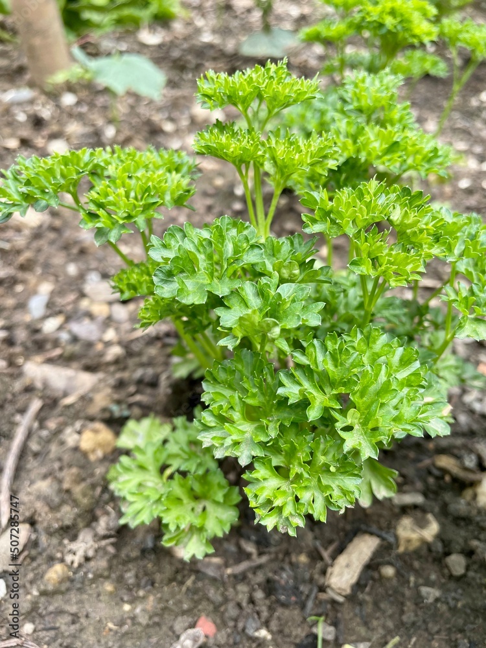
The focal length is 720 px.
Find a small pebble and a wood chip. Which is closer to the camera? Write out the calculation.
Small pebble: pixel (97, 441), depth ~ 43.2 cm
Wood chip: pixel (351, 563), depth ~ 38.9 cm
Compare the depths: 38.9 < 43.2
Answer: wood chip
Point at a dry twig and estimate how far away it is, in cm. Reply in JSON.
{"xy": [247, 565], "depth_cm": 39.1}
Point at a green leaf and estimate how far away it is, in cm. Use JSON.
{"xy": [124, 73], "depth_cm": 60.4}
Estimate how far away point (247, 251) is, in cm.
32.7
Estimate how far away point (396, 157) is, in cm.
36.0
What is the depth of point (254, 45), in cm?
69.1
